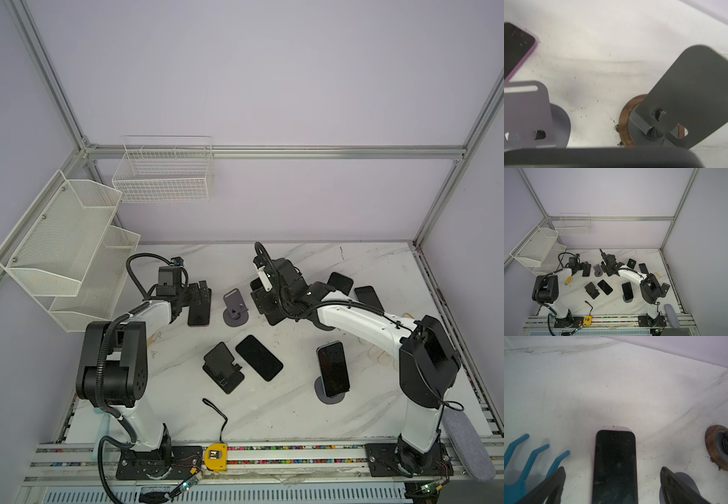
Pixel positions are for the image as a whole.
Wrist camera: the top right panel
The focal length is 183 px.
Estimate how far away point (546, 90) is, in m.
0.17
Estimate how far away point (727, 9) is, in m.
0.35
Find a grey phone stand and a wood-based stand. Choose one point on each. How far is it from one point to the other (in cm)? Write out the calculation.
Grey phone stand: at (517, 107), depth ≈ 17.2 cm
Wood-based stand: at (698, 93), depth ≈ 16.6 cm
Difference across the image ≈ 16.7 cm
Depth difference = 17.2 - 16.6 = 0.6 cm
Total distance = √(difference across the image² + depth difference²) = √(16.7² + 0.6²) = 16.7 cm
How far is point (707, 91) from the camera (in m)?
0.16
